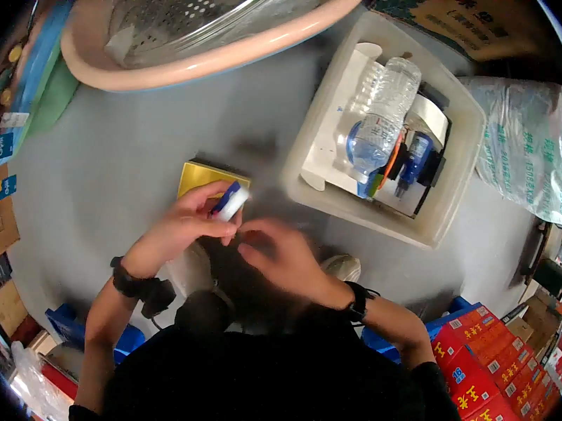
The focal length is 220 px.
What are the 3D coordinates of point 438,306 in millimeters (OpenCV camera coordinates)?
(649, 400, 657)

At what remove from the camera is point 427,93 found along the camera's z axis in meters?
0.282

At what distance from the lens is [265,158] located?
0.433m

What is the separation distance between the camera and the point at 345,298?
26.3 cm

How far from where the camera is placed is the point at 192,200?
0.258 m

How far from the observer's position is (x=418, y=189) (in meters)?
0.414

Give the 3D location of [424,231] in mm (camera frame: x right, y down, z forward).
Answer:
(264, 39, 334)

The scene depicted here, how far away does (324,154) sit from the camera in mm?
332

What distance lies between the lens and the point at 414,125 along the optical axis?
1.124 feet

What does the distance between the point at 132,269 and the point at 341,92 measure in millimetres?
400

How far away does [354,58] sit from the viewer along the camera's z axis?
0.285 metres

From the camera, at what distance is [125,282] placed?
221 mm

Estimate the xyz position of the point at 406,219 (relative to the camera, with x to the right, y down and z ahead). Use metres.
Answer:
(0.232, 0.017, 0.353)

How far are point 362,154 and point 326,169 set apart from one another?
0.064 m
